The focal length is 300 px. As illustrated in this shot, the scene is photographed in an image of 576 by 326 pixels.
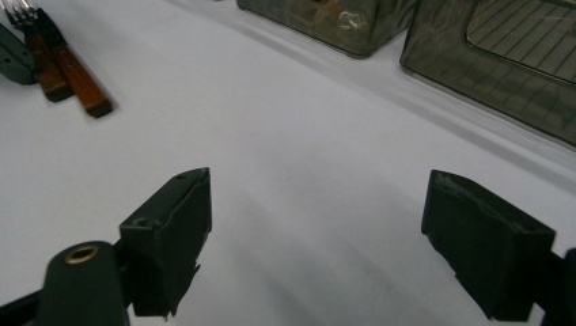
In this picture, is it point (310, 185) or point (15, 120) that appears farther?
point (15, 120)

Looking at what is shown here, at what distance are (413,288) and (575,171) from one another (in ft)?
0.357

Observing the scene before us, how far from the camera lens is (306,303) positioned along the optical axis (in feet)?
0.379

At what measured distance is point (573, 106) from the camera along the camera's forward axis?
0.145 m

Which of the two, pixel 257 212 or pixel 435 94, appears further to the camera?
pixel 435 94

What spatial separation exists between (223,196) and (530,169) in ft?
0.515

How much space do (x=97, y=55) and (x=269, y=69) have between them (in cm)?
14.9

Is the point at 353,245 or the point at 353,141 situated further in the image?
the point at 353,141

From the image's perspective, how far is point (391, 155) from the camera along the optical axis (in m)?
0.160

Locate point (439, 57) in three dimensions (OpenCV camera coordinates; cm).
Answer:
(9.2, -6.4, 17.9)

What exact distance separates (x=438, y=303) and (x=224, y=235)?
92 mm

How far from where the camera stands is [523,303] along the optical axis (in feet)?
0.215

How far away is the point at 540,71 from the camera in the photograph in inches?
5.81

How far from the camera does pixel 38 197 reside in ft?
0.508

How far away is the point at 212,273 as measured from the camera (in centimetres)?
12.5

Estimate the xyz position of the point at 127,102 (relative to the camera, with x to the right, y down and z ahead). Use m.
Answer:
(-0.110, -0.041, 0.201)

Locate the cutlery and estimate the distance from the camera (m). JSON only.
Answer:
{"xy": [75, 78], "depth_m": 0.208}

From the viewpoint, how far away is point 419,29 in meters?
0.178
